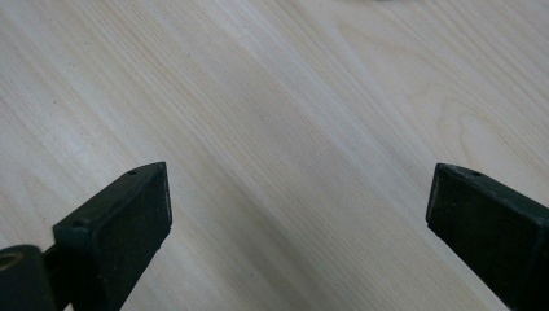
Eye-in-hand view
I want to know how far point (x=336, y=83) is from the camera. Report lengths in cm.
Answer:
15.7 centimetres
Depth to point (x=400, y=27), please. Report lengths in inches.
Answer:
6.6 inches
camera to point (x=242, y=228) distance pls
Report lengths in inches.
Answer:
5.5 inches
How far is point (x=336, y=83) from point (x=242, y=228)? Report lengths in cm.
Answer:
9.3 centimetres
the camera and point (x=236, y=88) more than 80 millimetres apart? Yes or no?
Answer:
yes
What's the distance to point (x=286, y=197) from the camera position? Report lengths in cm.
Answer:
14.4 centimetres
